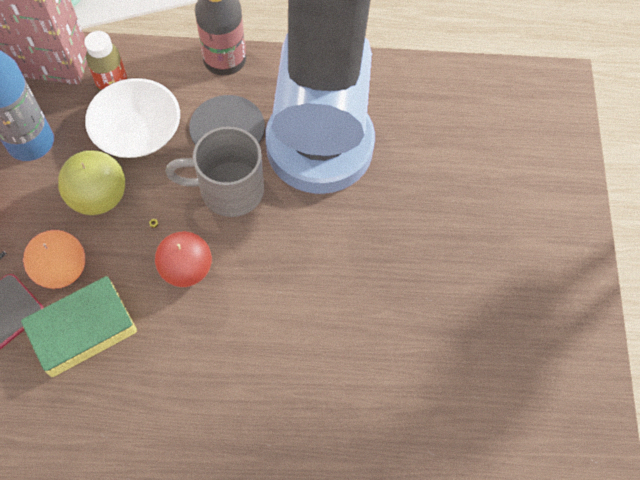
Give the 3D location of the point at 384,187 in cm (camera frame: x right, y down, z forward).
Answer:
(8.1, -6.6, 96.9)

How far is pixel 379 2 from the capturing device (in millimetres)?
2269

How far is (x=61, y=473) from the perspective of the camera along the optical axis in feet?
2.67

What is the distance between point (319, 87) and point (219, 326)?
295mm

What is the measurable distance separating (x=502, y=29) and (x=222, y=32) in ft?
4.86

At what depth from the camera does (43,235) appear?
2.843 feet

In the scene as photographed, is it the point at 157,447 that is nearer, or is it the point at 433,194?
the point at 157,447

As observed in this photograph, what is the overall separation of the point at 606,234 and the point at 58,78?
734 mm

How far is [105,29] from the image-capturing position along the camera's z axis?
220.0 cm

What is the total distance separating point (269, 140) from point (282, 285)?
7.24 inches

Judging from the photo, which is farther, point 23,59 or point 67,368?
point 23,59

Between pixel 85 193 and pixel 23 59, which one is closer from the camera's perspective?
pixel 85 193

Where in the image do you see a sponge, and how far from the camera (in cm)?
(78, 326), 85.1 cm

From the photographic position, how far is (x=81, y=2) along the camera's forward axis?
2.23m

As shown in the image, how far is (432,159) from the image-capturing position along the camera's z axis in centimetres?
98.8

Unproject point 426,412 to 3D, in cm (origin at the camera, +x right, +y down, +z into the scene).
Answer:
(11.8, 19.1, 85.0)

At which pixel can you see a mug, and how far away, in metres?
[225, 165], 0.972 metres

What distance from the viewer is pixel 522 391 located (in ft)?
2.83

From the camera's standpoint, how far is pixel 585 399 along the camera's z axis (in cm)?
86.0
